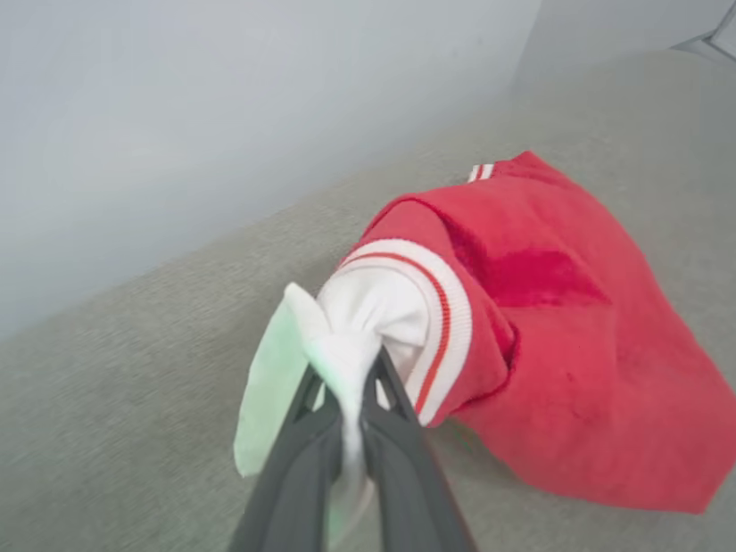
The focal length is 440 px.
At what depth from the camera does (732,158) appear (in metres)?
0.432

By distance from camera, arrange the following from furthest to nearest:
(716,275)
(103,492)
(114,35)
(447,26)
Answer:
(447,26) > (716,275) > (114,35) > (103,492)

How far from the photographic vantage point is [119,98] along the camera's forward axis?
29.3 cm

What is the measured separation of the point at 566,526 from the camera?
0.680ft

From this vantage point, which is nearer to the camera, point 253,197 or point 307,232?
point 307,232

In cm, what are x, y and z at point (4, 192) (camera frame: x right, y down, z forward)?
(-25.4, -5.9, 29.3)

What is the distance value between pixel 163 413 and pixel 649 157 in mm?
456

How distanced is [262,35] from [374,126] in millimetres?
155

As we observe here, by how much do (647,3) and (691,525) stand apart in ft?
2.037

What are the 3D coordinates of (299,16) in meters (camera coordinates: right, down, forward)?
(-0.051, -0.191, 0.321)

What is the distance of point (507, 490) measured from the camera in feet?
0.701

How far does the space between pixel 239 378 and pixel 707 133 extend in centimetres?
52.5

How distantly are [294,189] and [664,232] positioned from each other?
32.8 cm

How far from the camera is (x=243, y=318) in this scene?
0.265 metres

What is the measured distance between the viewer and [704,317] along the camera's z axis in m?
0.296

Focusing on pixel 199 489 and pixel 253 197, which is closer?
pixel 199 489

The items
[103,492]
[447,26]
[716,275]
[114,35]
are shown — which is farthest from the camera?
[447,26]

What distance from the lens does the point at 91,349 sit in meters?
0.247

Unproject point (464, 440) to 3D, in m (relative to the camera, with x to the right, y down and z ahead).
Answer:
(0.049, 0.084, 0.223)

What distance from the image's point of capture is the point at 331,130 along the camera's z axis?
1.370 ft

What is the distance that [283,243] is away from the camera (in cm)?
30.8

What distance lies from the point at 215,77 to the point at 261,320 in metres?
0.188

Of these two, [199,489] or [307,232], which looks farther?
[307,232]
